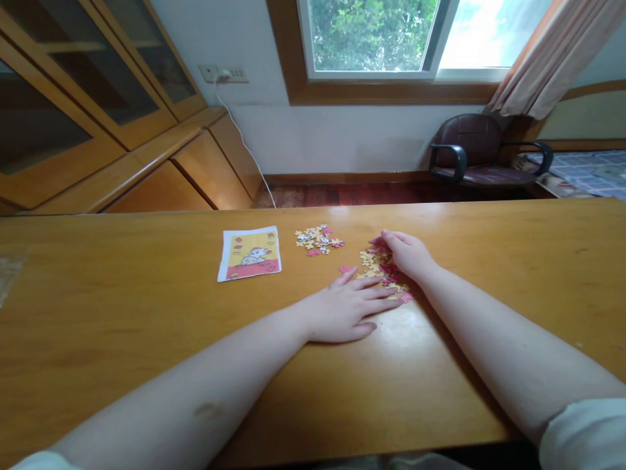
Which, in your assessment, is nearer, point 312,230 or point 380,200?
point 312,230

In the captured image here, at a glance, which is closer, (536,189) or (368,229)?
(368,229)

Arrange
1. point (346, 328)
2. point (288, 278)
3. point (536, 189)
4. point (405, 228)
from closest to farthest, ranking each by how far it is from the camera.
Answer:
point (346, 328) < point (288, 278) < point (405, 228) < point (536, 189)

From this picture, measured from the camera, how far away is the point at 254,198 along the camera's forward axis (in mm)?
1614

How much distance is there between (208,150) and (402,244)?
1178 millimetres

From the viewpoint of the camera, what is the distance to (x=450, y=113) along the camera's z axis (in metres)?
1.283

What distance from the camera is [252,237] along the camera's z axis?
46.0 cm

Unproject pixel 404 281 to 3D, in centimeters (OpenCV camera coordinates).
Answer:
(16.0, 10.8, 33.6)

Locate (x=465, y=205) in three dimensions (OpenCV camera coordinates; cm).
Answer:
(38.3, -9.9, 45.6)

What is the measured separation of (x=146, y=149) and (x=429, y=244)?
3.451 ft

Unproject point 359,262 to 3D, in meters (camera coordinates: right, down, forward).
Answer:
(0.088, 0.068, 0.377)

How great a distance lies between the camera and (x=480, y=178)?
3.465 ft

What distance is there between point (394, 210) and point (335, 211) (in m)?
0.146

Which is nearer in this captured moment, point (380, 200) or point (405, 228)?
point (405, 228)

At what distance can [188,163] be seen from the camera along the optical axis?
951mm

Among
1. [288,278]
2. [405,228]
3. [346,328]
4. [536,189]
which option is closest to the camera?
[346,328]

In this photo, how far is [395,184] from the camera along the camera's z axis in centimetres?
178.1

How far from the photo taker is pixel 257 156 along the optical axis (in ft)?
5.138

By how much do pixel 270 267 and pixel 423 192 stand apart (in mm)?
1735

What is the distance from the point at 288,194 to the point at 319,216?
4.604 feet

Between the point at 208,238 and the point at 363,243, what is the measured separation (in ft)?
1.084

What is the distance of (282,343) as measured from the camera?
24.2cm

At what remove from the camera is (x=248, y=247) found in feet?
1.443
